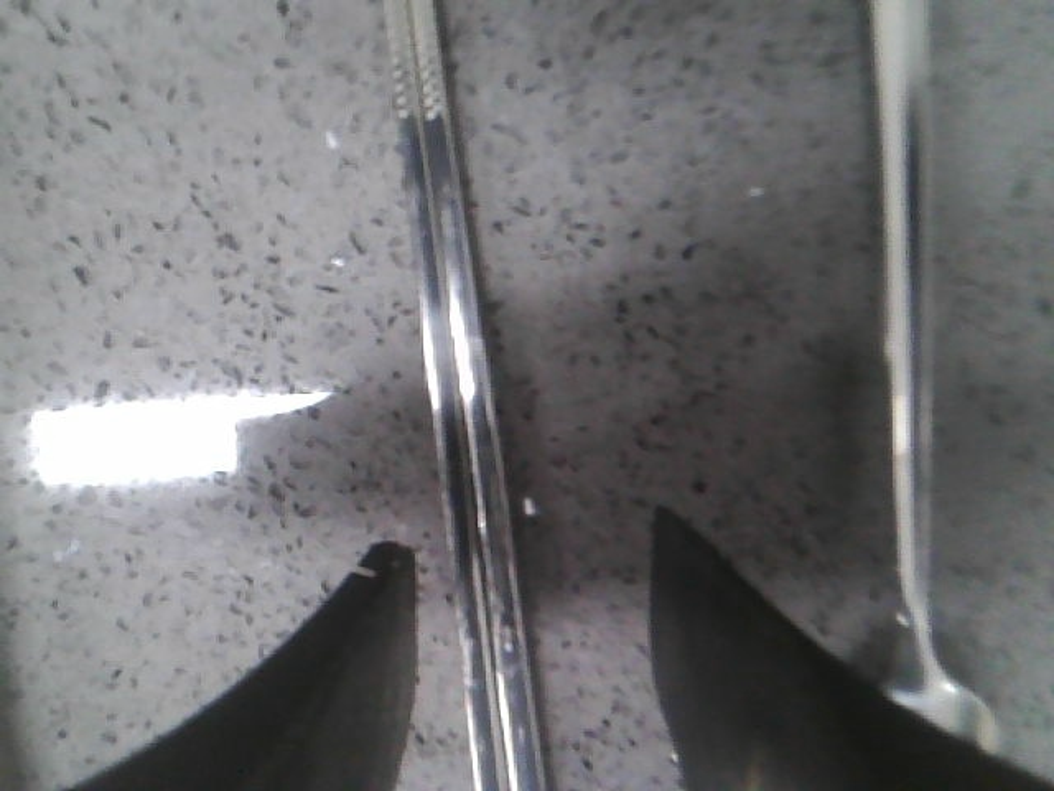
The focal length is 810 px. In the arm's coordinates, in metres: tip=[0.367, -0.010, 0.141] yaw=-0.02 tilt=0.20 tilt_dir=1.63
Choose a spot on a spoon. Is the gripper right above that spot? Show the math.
Spoon: pixel (919, 684)
Going straight down, the gripper lands at: (543, 529)
Offset right in the picture ~ 0.070 m
Offset up in the picture ~ -0.033 m
Picture right, in the arm's axes = (cos(yaw), sin(yaw)) = (cos(-0.02), sin(-0.02)) = (1.000, -0.020)
Picture up, in the arm's axes = (-sin(yaw), cos(yaw)) = (0.020, 1.000)
Move = offset right * picture right + offset up * picture up = 0.070 * (1.000, -0.020) + (-0.033) * (0.020, 1.000) = (0.069, -0.034) m
Goal = tip + move = (0.367, -0.010) + (0.069, -0.034) = (0.436, -0.044) m
Distance to move = sqrt(0.069**2 + (-0.034)**2) = 0.077 m
Lined up (within 0.02 m)? 0.077 >= 0.02, so no
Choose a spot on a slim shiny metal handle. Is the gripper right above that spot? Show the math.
Slim shiny metal handle: pixel (499, 692)
Going straight down, the gripper lands at: (543, 529)
Offset right in the picture ~ -0.008 m
Offset up in the picture ~ -0.031 m
Picture right, in the arm's axes = (cos(yaw), sin(yaw)) = (cos(-0.02), sin(-0.02)) = (1.000, -0.020)
Picture up, in the arm's axes = (-sin(yaw), cos(yaw)) = (0.020, 1.000)
Move = offset right * picture right + offset up * picture up = -0.008 * (1.000, -0.020) + (-0.031) * (0.020, 1.000) = (-0.009, -0.031) m
Goal = tip + move = (0.367, -0.010) + (-0.009, -0.031) = (0.358, -0.041) m
Distance to move = sqrt((-0.009)**2 + (-0.031)**2) = 0.032 m
Lined up (within 0.02 m)? 0.032 >= 0.02, so no
